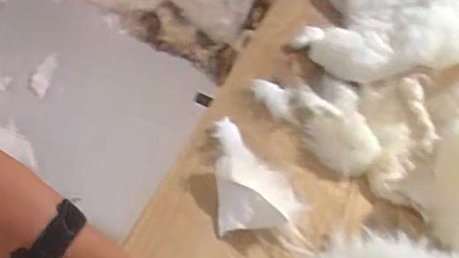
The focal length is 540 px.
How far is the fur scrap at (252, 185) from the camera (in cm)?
59.0
